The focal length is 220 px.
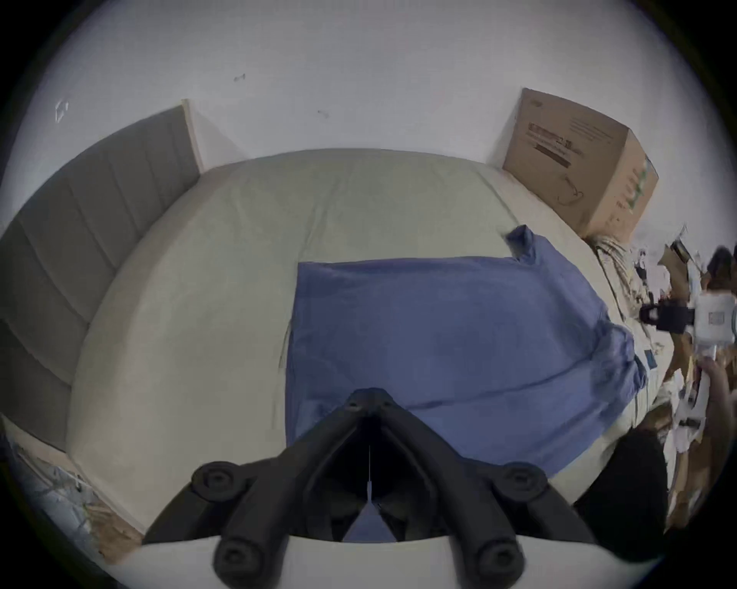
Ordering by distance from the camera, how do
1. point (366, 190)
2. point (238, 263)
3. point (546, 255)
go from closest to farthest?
point (238, 263)
point (546, 255)
point (366, 190)

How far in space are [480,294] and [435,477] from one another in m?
0.309

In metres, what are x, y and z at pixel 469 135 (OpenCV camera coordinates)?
(0.472, -0.755, 0.776)

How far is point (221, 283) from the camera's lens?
30.1cm

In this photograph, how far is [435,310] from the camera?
28.8 cm

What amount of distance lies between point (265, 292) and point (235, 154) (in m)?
0.876

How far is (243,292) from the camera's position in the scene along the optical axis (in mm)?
292

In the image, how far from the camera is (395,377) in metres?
0.227

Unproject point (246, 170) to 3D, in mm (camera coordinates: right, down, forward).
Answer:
(-458, -472, 649)

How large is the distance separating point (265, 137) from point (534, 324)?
109.0cm

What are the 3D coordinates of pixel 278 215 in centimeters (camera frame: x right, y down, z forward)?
(-19.5, -17.3, 42.5)

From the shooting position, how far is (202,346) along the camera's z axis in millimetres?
232

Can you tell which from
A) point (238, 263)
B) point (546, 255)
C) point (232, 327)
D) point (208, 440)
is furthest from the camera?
point (546, 255)

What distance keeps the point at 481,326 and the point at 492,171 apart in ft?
2.975

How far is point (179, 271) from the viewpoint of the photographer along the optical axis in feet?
1.030

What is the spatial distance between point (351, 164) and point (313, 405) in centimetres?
71.2

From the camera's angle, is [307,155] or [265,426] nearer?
[265,426]

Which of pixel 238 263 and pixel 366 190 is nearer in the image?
pixel 238 263

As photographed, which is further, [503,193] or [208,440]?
[503,193]

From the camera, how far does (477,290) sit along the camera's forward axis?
314 mm

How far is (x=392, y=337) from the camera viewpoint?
260 mm

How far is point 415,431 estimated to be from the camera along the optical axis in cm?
6.8

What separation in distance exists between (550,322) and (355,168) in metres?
0.659
